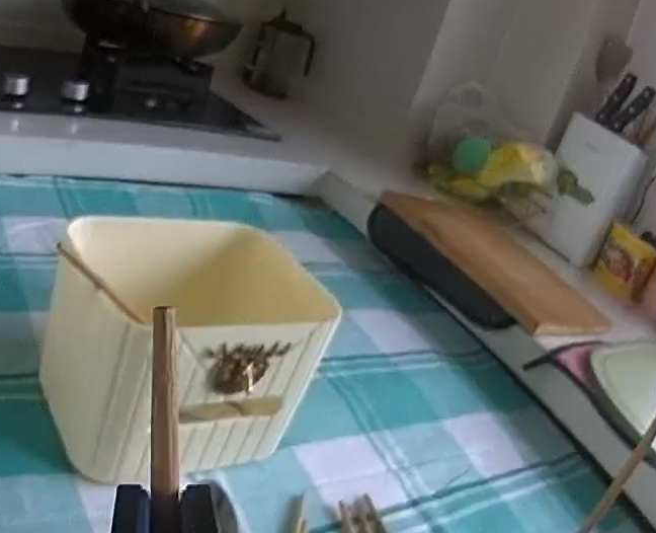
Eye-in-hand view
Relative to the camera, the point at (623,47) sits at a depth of 112.4cm.
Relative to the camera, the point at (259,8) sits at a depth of 139.1cm.
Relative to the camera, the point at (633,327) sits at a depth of 95.2cm.
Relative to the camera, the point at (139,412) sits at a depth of 33.9cm.
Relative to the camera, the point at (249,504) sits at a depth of 39.8cm.
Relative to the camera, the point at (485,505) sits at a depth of 49.9cm.
